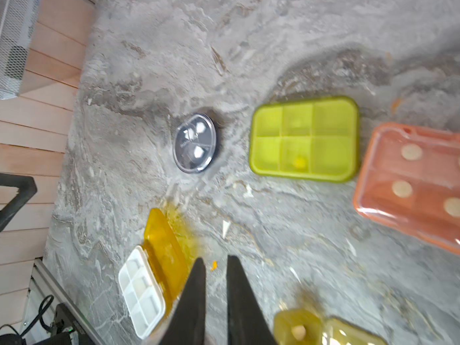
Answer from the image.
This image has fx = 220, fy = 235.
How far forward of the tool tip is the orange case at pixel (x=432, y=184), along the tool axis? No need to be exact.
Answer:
6 cm in the pointing direction.
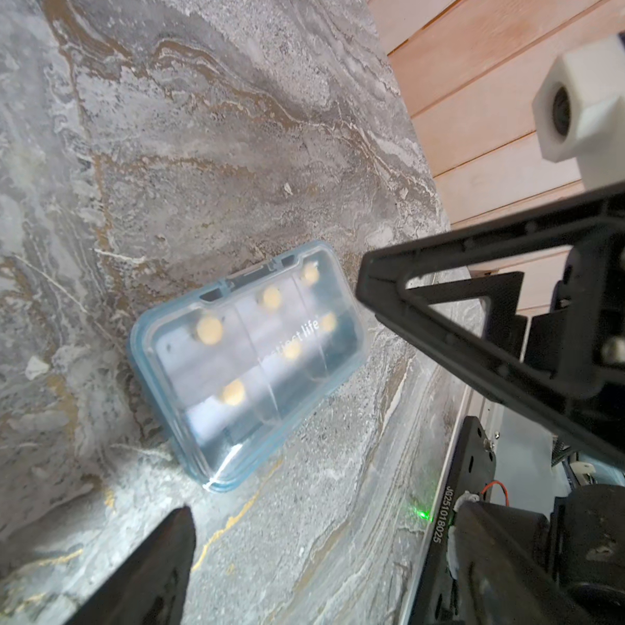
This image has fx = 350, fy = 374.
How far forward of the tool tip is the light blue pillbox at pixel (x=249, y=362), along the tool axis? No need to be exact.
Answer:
7 cm in the pointing direction.
